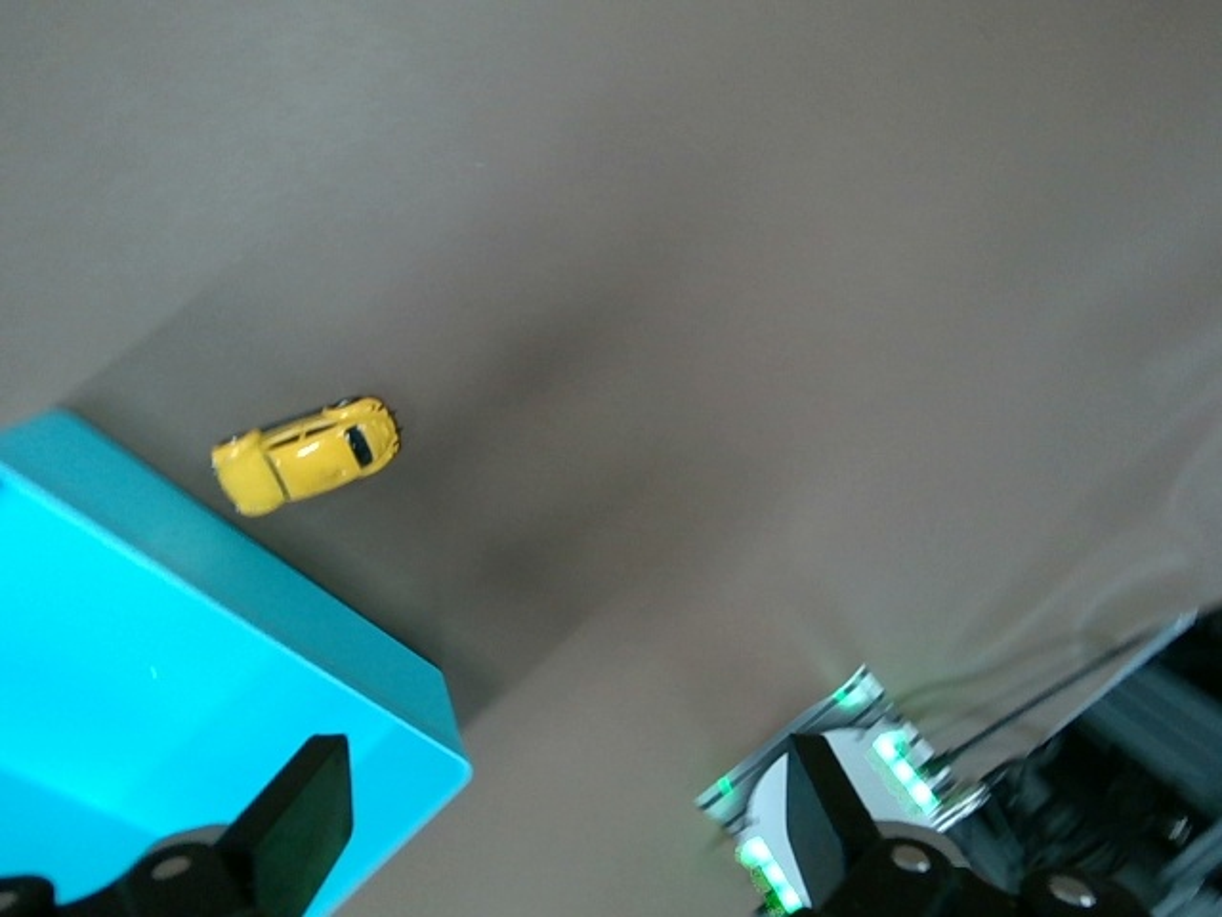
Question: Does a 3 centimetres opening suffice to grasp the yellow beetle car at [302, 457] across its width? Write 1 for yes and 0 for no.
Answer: 0

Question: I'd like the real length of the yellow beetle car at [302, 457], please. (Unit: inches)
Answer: 4.2 inches.

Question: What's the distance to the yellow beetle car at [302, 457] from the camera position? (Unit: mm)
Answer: 429 millimetres.

